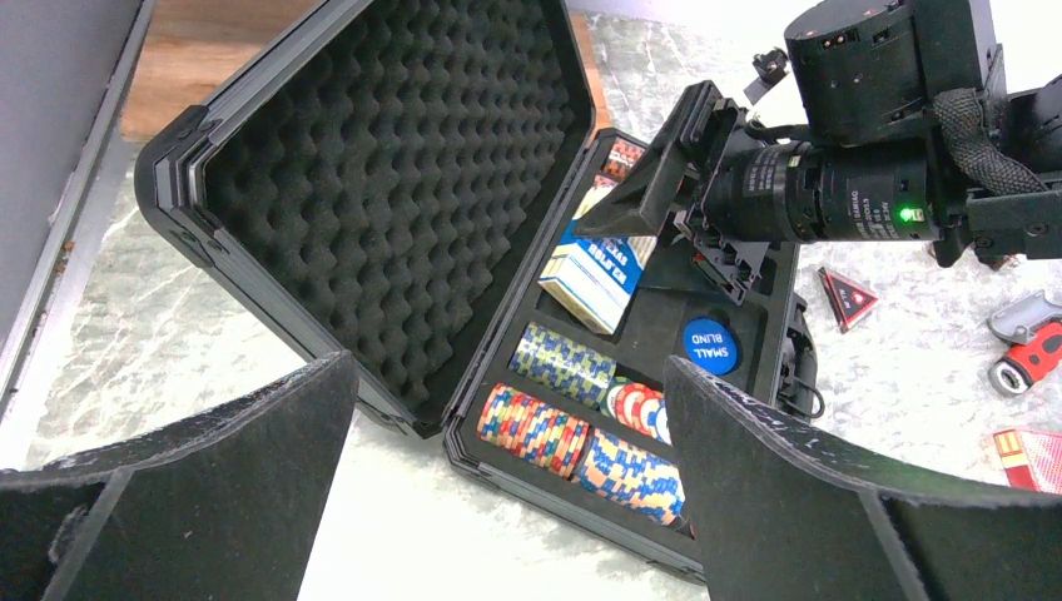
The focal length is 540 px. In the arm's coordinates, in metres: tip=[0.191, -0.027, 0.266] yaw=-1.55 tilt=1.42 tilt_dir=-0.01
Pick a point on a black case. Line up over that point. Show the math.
Black case: at (366, 184)
Spot straight below the gripper: (439, 514)
Offset right in the picture ≈ -0.065 m
Offset up in the picture ≈ 0.146 m
Picture right, in the arm's axes = (cos(yaw), sin(yaw)) = (cos(-1.55), sin(-1.55)) = (0.021, -1.000)
Picture up, in the arm's axes = (-sin(yaw), cos(yaw)) = (1.000, 0.021)
Move = offset right * picture right + offset up * picture up = -0.065 * (0.021, -1.000) + 0.146 * (1.000, 0.021) = (0.145, 0.068) m
New position = tip + move = (0.191, -0.027) + (0.145, 0.068) = (0.336, 0.041) m
Distance to move = sqrt(0.145^2 + 0.068^2) = 0.160 m
Lined up before the move (within 0.02 m)? 0.160 >= 0.02, so no
